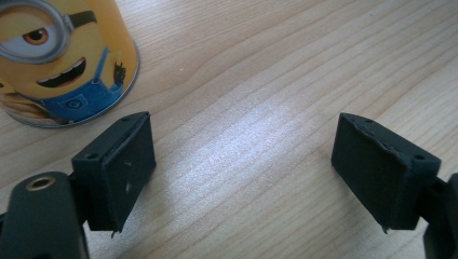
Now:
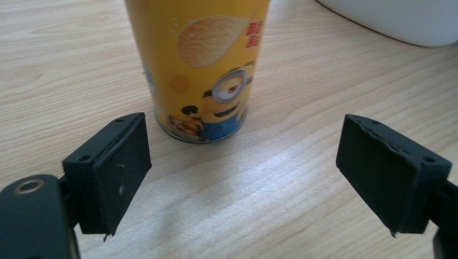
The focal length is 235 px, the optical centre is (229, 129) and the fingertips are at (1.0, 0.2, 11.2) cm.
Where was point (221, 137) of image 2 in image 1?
[95, 115]
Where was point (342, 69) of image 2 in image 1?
out of view
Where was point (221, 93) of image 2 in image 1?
[11, 45]
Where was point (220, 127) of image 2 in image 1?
[78, 102]
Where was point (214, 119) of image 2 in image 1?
[49, 91]
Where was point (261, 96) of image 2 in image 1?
[163, 46]
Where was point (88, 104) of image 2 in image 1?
out of view
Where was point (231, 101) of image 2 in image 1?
[58, 59]
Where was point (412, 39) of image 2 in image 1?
out of view
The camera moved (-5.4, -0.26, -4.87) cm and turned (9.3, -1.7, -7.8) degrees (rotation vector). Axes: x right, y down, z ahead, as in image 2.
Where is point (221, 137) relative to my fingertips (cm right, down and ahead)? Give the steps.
In image 1: (95, 115)
Lens distortion: small
With the camera's turn undone = (95, 115) rotated by (-9.3, 1.7, 7.8) degrees = (105, 136)
Shift in x = 105 - 221 = -116 px
Pixels from centre = 105 - 229 = -124 px
Depth = (focal length * move right - pixels from centre * move ahead) / shift = (235 * (-5.4) - (-124) * (-4.87)) / (-116) = (-1269 - 603.88) / (-116) = -1872.88 / (-116) = 16.1 cm
Right of the camera = (x - centre x) * depth / focal length = (221 - 229) * 16.1 / 235 = -0.5 cm
Down from the camera = (y - centre y) * depth / focal length = (137 - 129) * 16.1 / 235 = 0.5 cm
From the fingertips = (right, down, depth) - fingertips = (-0.5, 0.5, 16.1) - (1.0, 0.2, 11.2) = (-1.5, 0.3, 4.9) cm
Between the fingers? no
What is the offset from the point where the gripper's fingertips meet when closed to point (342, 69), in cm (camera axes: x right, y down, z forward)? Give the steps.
In image 1: out of view, so can't triangulate
Estimated depth: about 21.0 cm
Right of the camera = (x - centre x) * depth / focal length = (342 - 229) * 21.0 / 235 = 10.1 cm
Down from the camera = (y - centre y) * depth / focal length = (69 - 129) * 21.0 / 235 = -5.4 cm
From the fingertips = (right, down, depth) - fingertips = (10.1, -5.4, 21.0) - (1.0, 0.2, 11.2) = (9.1, -5.6, 9.8) cm
Between the fingers? no
